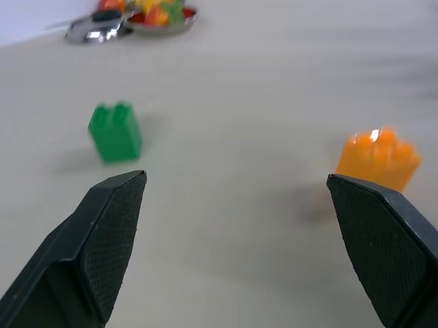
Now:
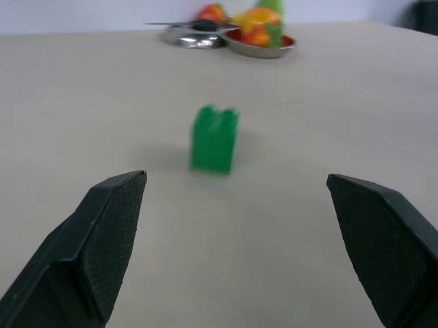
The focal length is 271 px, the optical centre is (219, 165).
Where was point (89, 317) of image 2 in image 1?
on the gripper
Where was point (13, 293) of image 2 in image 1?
on the gripper
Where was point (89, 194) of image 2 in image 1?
on the gripper
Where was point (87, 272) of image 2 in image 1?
on the gripper
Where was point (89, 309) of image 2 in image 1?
on the gripper
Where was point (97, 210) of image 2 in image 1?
on the gripper
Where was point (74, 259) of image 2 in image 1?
on the gripper
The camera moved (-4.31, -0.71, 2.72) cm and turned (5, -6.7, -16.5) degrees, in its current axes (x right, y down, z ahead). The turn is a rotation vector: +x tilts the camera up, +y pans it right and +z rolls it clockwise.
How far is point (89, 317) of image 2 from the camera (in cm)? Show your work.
In image 1: it moves with the camera, so can't triangulate
Depth by eye ≈ 6.3 cm
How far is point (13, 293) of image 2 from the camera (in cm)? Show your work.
In image 1: it moves with the camera, so can't triangulate
Depth by eye ≈ 5.3 cm
